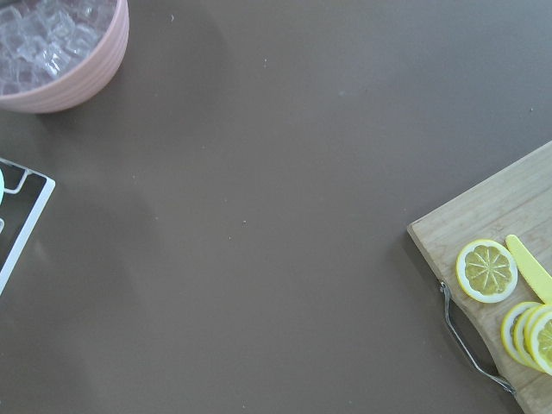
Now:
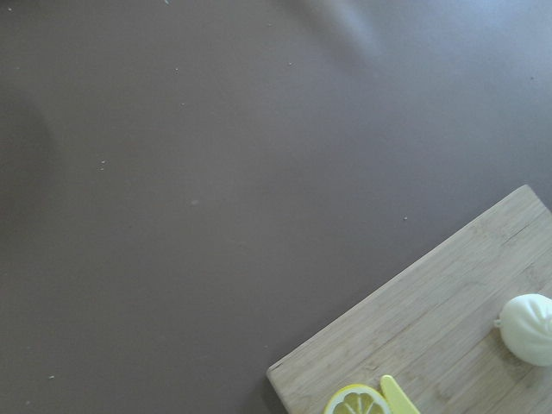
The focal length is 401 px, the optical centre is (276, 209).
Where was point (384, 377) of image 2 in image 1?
[509, 236]
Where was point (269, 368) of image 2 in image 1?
[410, 223]
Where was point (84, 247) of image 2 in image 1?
[258, 128]
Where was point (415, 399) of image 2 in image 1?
[536, 255]
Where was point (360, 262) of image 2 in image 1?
[487, 146]
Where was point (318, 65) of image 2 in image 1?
out of view
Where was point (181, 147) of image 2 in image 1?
[329, 48]
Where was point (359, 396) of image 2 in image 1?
[487, 248]
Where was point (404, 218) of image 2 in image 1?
[531, 109]
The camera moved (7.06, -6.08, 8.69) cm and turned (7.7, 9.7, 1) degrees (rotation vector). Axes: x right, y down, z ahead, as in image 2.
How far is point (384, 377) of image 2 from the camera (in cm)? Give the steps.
Match in image 1: (509, 236)
Lens distortion: small
Without the rotation = (509, 236) rotated by (-7.7, -9.7, -1) degrees = (429, 283)
Parallax in y = 283 − 377 = -94 px
Pixels from centre = 283 − 209 = 74 px
Depth = (focal length × move down − pixels from centre × move ahead) / parallax = (401 × (-6.08) − 74 × 8.69) / (-94) = (-2438.08 − 643.06) / (-94) = -3081.14 / (-94) = 32.8 cm
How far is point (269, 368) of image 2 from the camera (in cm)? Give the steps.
Match in image 1: (410, 223)
Lens distortion: small
Without the rotation = (410, 223) rotated by (-7.7, -9.7, -1) degrees = (340, 274)
Parallax in y = 274 − 368 = -94 px
Pixels from centre = 274 − 209 = 65 px
Depth = (focal length × move down − pixels from centre × move ahead) / parallax = (401 × (-6.08) − 65 × 8.69) / (-94) = (-2438.08 − 564.85) / (-94) = -3002.93 / (-94) = 31.9 cm
